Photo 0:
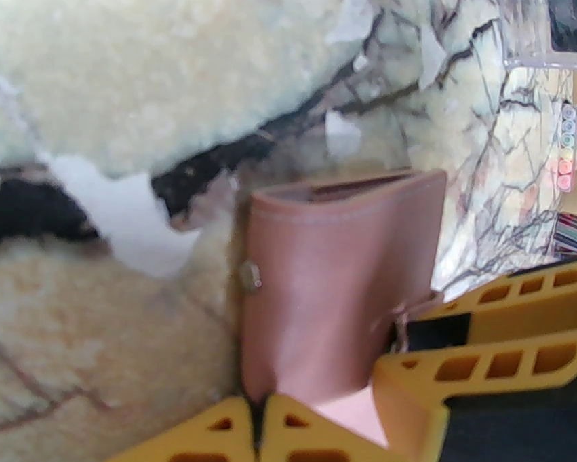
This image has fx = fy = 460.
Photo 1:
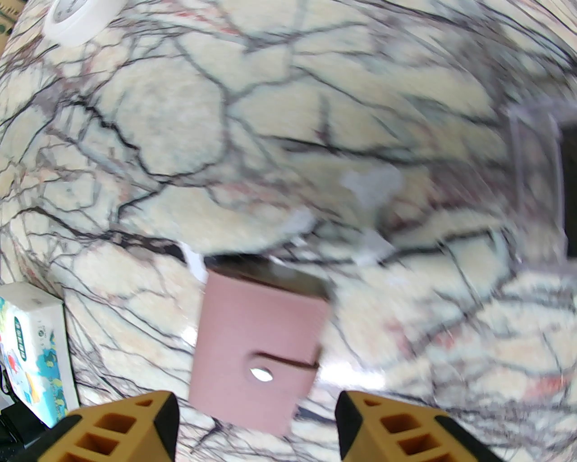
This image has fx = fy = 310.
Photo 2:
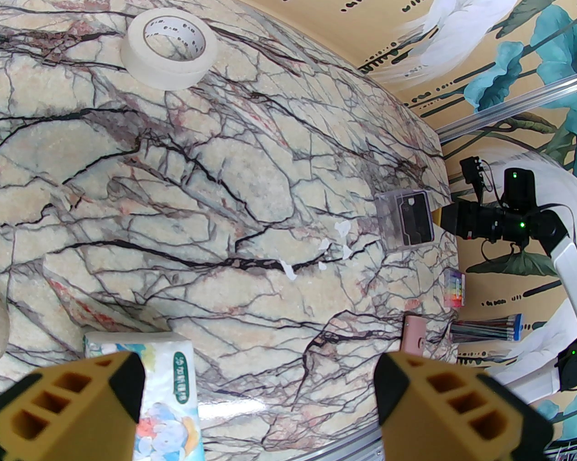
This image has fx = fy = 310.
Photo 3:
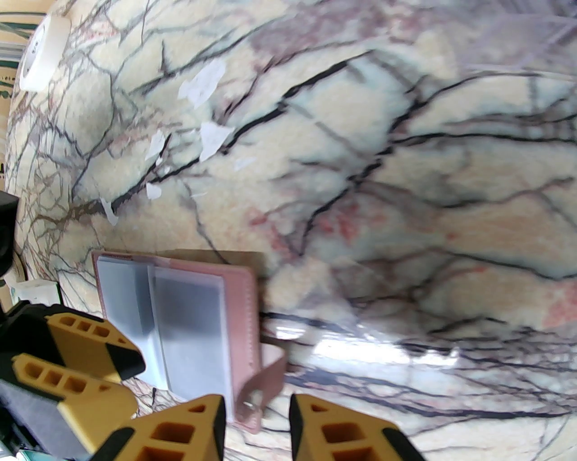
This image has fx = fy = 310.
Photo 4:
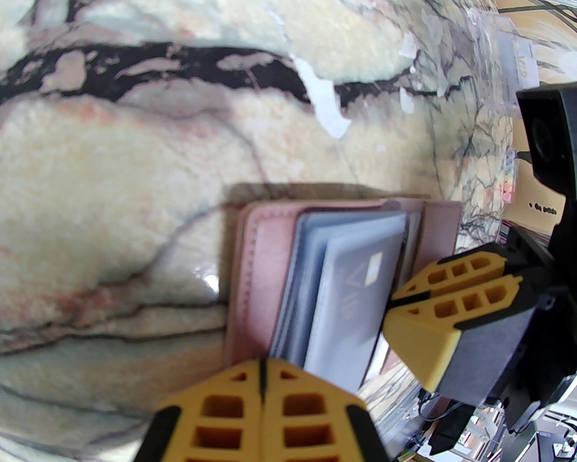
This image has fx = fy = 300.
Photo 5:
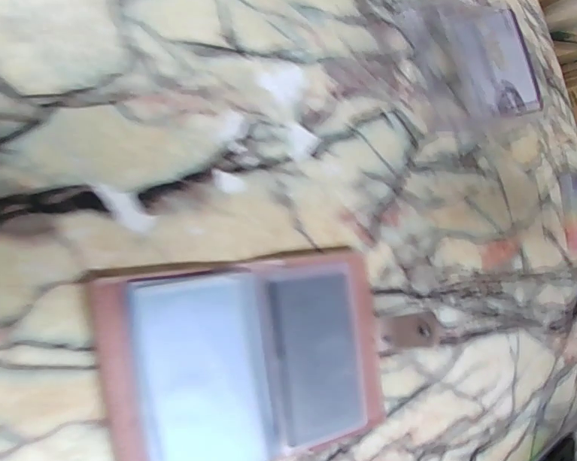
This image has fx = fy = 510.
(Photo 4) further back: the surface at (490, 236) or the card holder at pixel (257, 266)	The surface at (490, 236)
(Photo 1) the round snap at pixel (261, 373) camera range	0.170 meters
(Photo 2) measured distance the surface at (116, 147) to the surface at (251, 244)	0.180 meters
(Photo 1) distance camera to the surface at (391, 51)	0.154 meters
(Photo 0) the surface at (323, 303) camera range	0.093 meters
